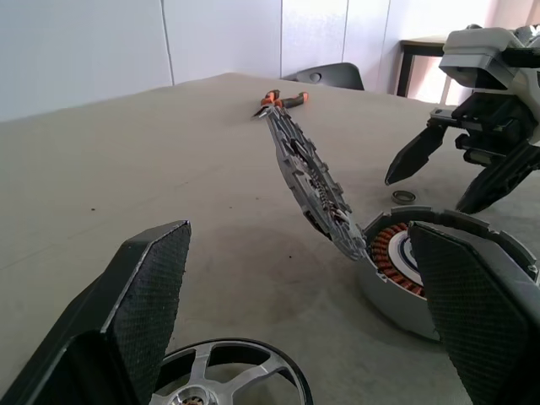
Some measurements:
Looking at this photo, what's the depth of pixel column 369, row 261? 182 mm
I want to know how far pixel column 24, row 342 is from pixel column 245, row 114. 445 mm
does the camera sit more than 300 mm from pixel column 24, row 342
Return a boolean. false
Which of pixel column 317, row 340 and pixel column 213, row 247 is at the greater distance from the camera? pixel column 213, row 247
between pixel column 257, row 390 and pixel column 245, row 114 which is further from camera pixel column 245, row 114
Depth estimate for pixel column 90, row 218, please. 287 mm
